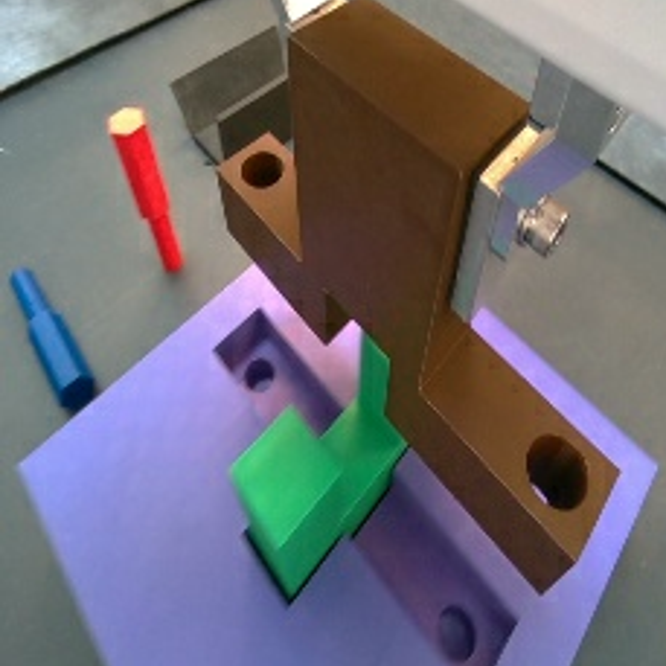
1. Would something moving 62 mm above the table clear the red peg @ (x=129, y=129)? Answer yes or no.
No.
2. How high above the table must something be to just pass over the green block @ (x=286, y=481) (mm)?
Its top is 107 mm up.
